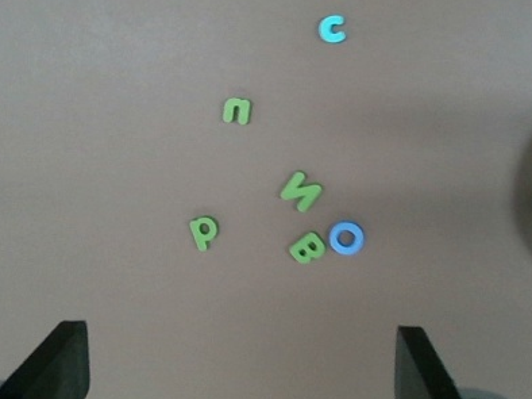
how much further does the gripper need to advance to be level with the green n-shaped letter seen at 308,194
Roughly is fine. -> 0.35 m
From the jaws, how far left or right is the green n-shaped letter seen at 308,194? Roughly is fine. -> 0.04 m right
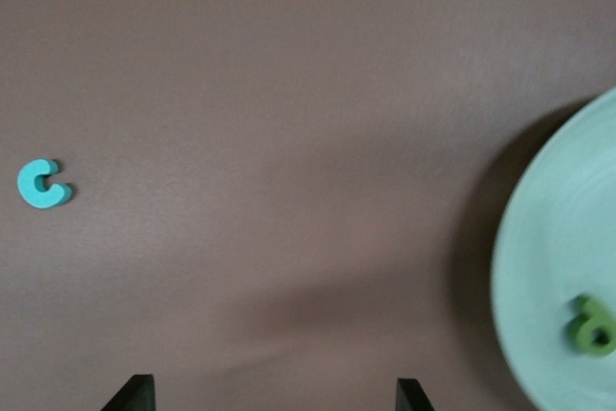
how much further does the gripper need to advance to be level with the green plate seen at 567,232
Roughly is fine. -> 0.06 m
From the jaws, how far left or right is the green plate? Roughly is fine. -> 0.15 m right
